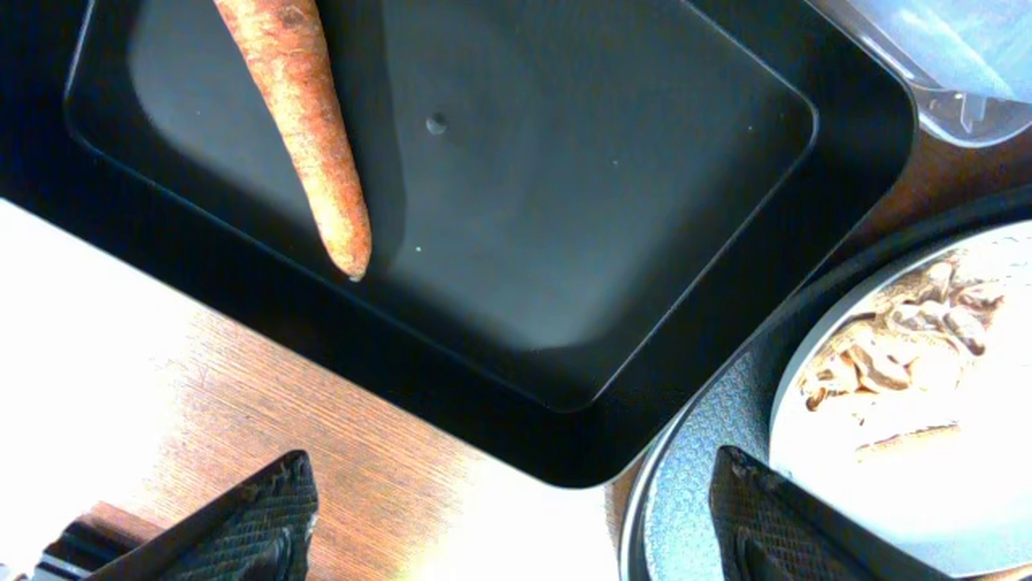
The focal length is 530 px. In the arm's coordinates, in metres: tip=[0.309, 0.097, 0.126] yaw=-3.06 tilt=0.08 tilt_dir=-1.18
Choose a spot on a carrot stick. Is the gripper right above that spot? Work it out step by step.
Carrot stick: at (299, 131)
Spot straight below the gripper: (524, 255)
Error right in the image ≈ -0.077 m
Error up in the image ≈ 0.050 m
Image right, in the arm's axes = (cos(yaw), sin(yaw)) = (cos(-3.06), sin(-3.06)) = (-0.997, -0.082)
Image up, in the arm's axes = (-sin(yaw), cos(yaw)) = (0.082, -0.997)
Move = error right × image right + error up × image up = -0.077 × (-0.997, -0.082) + 0.050 × (0.082, -0.997) = (0.081, -0.044) m
Goal = tip + move = (0.309, 0.097) + (0.081, -0.044) = (0.390, 0.053) m
Distance to move = √(0.081² + (-0.044)²) = 0.092 m
Lined up (within 0.02 m)? 0.092 ≥ 0.02, so no
